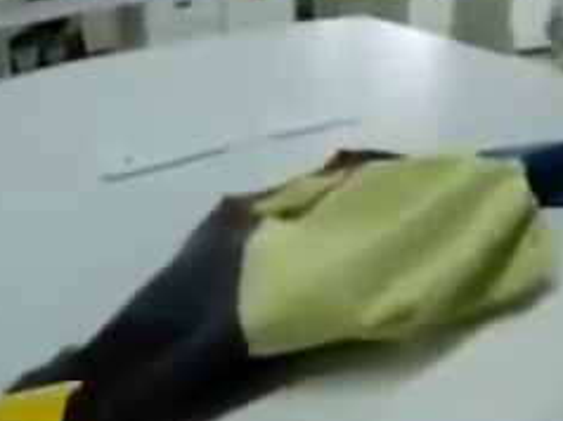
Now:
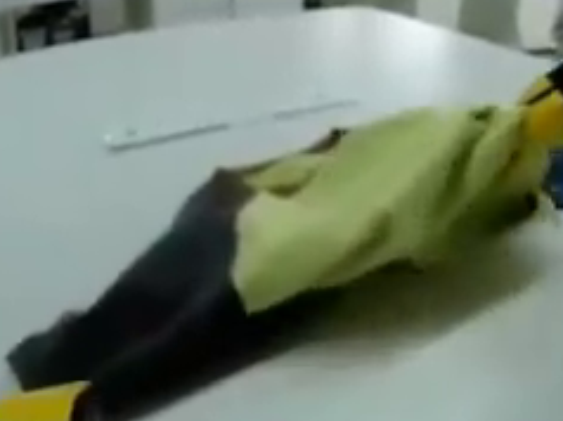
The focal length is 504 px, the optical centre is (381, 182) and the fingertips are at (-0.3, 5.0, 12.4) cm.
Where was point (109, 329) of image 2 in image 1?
[110, 360]
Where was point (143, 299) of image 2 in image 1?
[144, 329]
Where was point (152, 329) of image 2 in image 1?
[154, 357]
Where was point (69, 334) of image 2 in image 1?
[68, 368]
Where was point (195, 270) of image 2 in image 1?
[198, 300]
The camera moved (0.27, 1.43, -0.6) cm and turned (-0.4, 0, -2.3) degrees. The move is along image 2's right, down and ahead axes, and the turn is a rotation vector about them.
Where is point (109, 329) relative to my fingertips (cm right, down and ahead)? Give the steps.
Same point in image 1: (110, 360)
Lens distortion: too large to triangulate
Depth by eye ≈ 21.4 cm
Right of the camera ≈ -13.4 cm
Down from the camera ≈ 7.2 cm
Offset = (right, down, depth) - fingertips = (-13.4, 7.2, 21.4) - (-0.3, 5.0, 12.4) = (-13.1, 2.2, 9.0) cm
If I closed now, would that point be between the fingertips? no
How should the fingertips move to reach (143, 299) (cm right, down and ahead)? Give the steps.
Same point in image 1: (144, 329)
Lens distortion: too large to triangulate
Depth by eye ≈ 23.3 cm
Right of the camera ≈ -12.3 cm
Down from the camera ≈ 6.0 cm
Offset = (right, down, depth) - fingertips = (-12.3, 6.0, 23.3) - (-0.3, 5.0, 12.4) = (-12.0, 1.0, 10.9) cm
If I closed now, would that point be between the fingertips? no
